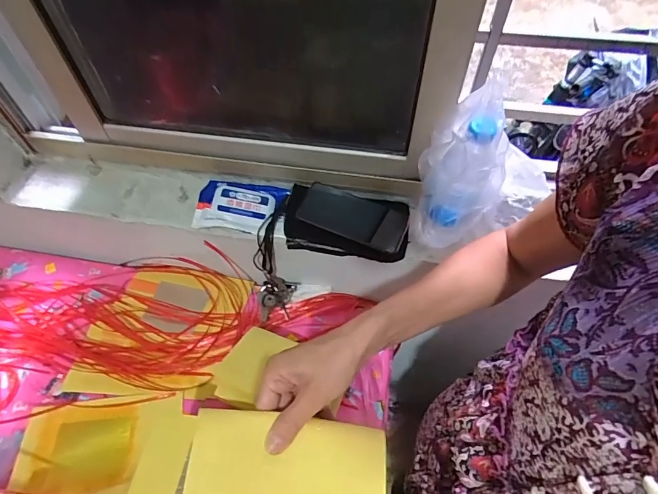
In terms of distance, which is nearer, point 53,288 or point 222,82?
point 53,288

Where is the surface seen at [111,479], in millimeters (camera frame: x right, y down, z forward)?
(-306, 328, 567)

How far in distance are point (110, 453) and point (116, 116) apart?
54.8 cm

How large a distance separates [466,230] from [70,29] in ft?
2.131

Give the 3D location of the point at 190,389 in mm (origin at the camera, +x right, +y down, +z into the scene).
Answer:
(-221, 227, 640)

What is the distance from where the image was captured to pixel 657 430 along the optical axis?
20.0cm

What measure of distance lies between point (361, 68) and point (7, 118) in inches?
29.81

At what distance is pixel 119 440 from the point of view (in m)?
0.600

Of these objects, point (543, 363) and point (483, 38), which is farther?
point (483, 38)

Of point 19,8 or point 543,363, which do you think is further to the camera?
point 19,8

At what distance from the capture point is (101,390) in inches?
25.04

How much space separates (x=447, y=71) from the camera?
0.539 m

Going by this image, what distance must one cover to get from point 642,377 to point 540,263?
0.203 meters

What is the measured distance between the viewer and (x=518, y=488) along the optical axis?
30.4cm

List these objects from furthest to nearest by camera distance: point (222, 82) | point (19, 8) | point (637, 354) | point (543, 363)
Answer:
point (222, 82) > point (19, 8) > point (543, 363) > point (637, 354)

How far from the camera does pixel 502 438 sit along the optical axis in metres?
0.321

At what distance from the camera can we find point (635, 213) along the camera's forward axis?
0.223 meters

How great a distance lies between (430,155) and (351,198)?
7.50 inches

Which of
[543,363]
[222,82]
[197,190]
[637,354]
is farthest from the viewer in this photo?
[222,82]

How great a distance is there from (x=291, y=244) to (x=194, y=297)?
0.776ft

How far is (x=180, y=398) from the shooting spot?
2.079ft

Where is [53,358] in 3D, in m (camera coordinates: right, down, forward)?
(-0.458, 0.185, 0.669)

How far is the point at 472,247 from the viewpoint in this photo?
0.436 m
